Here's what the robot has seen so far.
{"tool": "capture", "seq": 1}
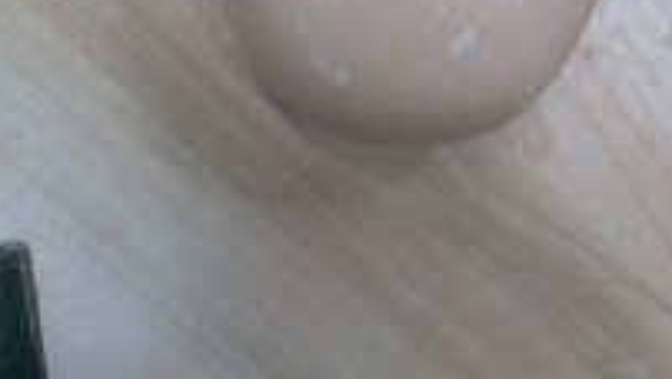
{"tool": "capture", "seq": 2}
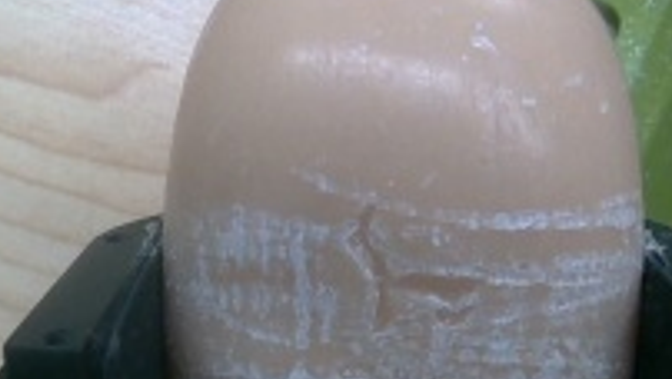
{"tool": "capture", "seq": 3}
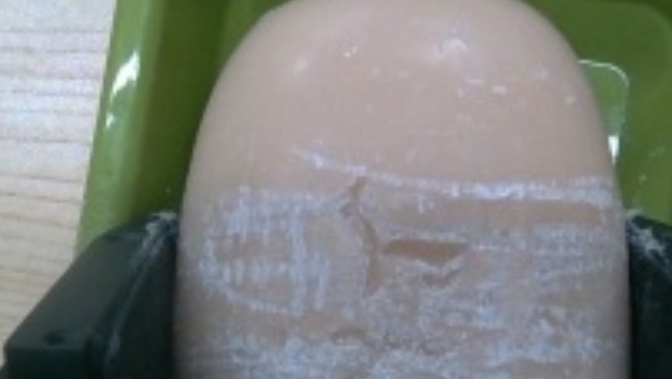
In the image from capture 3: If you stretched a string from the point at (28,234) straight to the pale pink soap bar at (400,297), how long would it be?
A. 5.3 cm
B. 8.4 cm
B

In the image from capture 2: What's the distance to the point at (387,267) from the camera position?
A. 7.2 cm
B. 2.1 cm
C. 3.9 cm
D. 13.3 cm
A

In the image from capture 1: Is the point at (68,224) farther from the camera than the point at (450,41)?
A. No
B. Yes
B

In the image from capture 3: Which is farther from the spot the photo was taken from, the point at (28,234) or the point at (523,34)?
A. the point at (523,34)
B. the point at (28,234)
B

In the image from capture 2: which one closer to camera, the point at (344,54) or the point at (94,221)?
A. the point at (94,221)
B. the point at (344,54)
B

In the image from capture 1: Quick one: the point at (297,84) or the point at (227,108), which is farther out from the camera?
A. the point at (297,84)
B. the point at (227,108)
B

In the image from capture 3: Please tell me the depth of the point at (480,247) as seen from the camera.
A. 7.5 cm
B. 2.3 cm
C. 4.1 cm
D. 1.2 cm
A

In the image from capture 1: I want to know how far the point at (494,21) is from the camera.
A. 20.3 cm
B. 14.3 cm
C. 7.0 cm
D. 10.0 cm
D

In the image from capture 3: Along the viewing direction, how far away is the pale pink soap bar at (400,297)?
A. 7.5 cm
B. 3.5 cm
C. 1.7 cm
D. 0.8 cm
A

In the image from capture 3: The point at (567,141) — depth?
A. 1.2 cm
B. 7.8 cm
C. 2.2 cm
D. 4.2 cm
B

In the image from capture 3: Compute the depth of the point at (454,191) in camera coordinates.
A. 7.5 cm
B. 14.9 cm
A

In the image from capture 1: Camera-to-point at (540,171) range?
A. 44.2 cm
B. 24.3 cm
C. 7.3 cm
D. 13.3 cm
D

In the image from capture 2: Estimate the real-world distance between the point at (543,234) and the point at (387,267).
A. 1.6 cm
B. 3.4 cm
A

